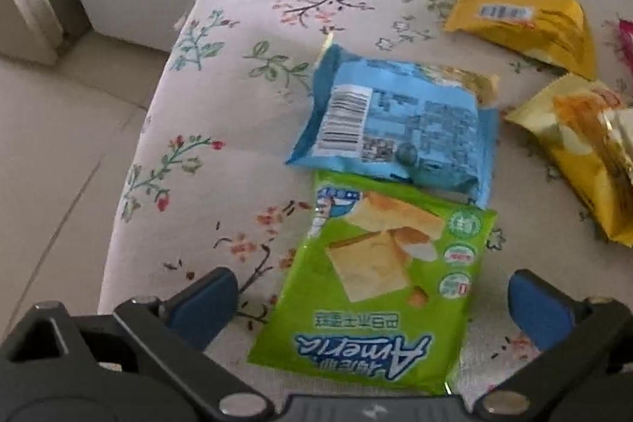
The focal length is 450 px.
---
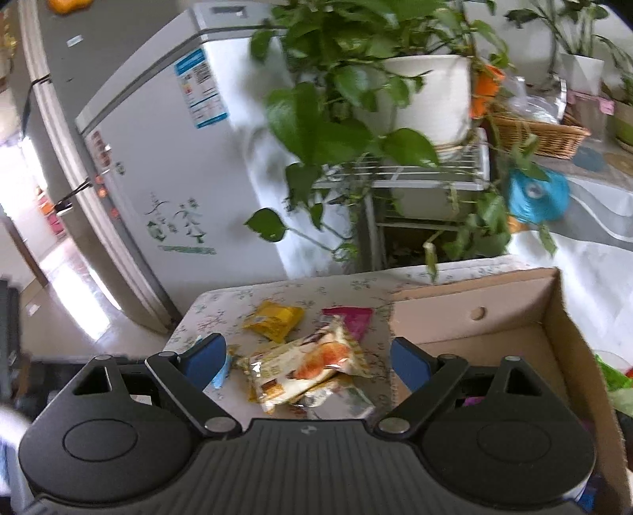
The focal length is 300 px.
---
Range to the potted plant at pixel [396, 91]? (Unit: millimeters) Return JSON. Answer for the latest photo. {"answer_mm": 248}
